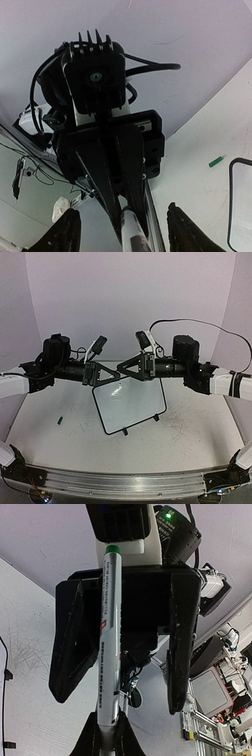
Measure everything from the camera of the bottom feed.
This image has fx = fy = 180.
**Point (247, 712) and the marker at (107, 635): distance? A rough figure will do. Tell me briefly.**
About 486 centimetres.

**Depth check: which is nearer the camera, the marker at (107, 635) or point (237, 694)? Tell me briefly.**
The marker at (107, 635) is closer to the camera.

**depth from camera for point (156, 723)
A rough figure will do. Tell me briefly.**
59 centimetres or so.

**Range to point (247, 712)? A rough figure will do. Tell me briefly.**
336 centimetres, roughly.

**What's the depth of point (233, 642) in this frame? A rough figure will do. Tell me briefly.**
That's 199 centimetres.

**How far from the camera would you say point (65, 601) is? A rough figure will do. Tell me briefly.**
That's 11 centimetres.

